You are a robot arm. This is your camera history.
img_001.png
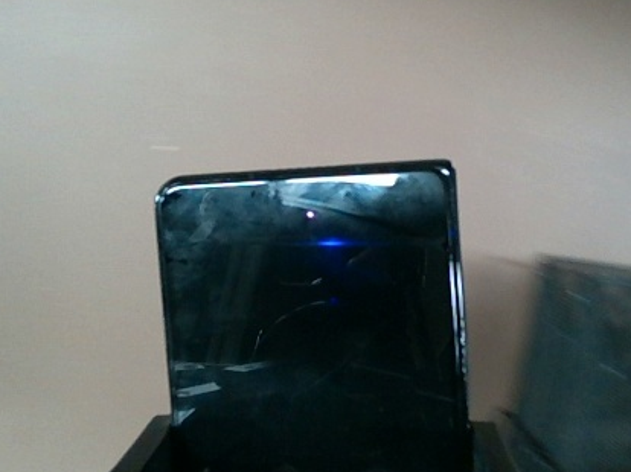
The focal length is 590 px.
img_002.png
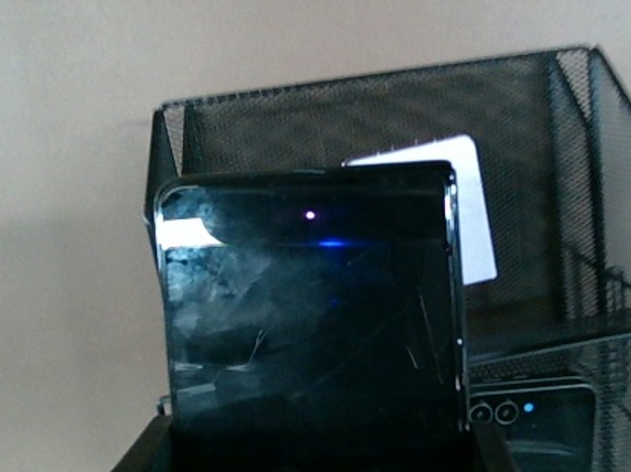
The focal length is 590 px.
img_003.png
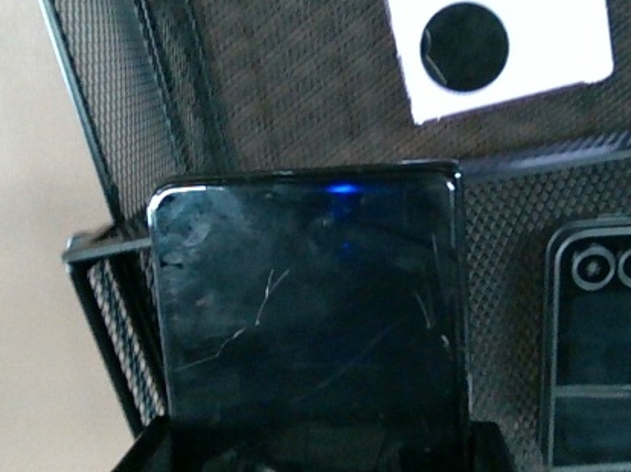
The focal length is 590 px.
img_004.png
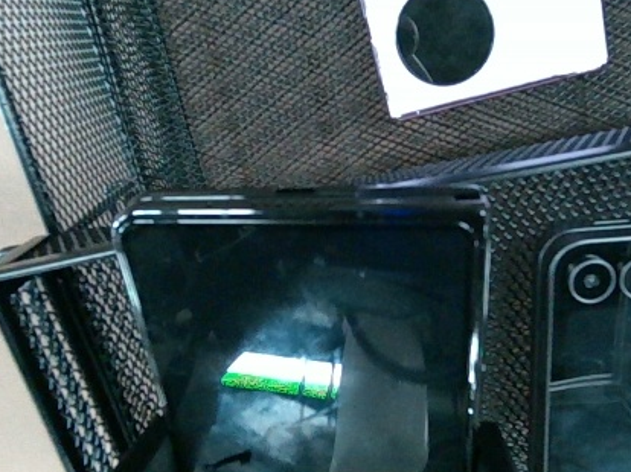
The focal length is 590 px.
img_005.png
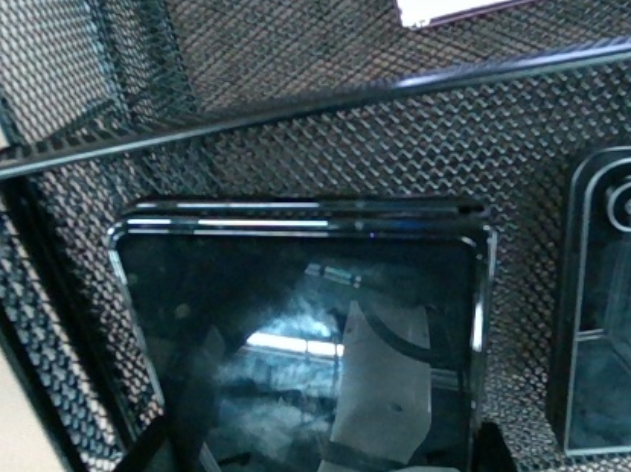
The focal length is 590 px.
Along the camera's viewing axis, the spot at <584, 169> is 12.8cm out.
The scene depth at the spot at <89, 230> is 15.0cm.
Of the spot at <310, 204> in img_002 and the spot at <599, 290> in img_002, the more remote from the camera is the spot at <599, 290> in img_002.
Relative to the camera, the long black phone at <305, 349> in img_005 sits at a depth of 11.4cm.
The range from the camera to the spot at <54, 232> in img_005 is 14.5cm.
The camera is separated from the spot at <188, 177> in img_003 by 13.3cm.
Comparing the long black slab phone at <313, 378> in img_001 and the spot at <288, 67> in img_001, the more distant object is the spot at <288, 67> in img_001.
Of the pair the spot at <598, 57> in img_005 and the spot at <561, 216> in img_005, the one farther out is the spot at <561, 216> in img_005.
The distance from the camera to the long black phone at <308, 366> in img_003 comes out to 13.5cm.
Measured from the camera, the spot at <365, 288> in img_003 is 12.8cm away.
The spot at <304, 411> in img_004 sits 12.0cm from the camera.
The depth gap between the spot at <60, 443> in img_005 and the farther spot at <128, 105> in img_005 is 5.5cm.
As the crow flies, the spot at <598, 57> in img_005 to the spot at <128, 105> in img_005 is 16.1cm.
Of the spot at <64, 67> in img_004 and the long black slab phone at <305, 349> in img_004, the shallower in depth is the long black slab phone at <305, 349> in img_004.
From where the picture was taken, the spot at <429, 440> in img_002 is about 13.7cm away.
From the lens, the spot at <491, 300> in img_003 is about 19.2cm away.
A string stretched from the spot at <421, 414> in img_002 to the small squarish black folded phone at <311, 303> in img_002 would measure 3.7cm.
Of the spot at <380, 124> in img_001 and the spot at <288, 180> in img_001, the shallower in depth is the spot at <288, 180> in img_001.
